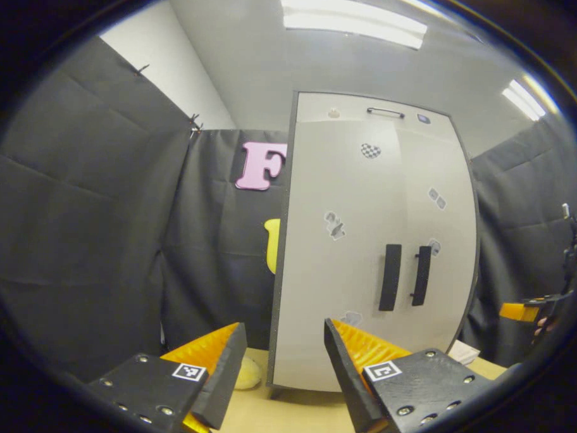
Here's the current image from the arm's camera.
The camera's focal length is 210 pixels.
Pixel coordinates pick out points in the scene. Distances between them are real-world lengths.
Q: Tell me the distance between the point at (298, 268) and the point at (186, 306).
A: The distance from the point at (298, 268) to the point at (186, 306) is 71.9 cm.
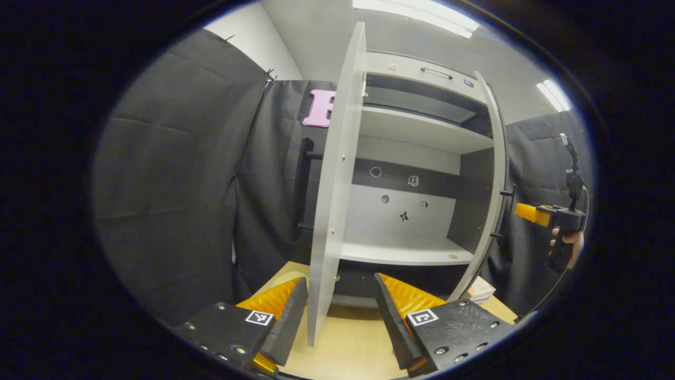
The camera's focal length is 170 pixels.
Q: Tell me the distance between the grey cabinet at (411, 138) and the point at (221, 285).
A: The distance from the grey cabinet at (411, 138) to the point at (221, 285) is 125.0 cm.
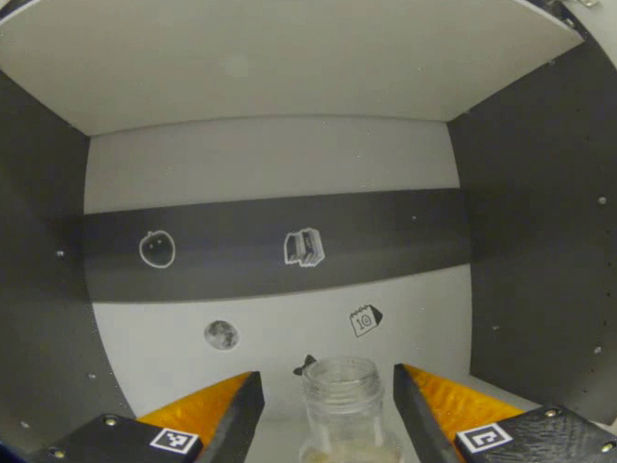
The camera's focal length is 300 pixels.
Q: Tell me the distance between the point at (211, 363) and the point at (285, 212).
A: The distance from the point at (211, 363) to the point at (285, 212) is 22.8 cm.
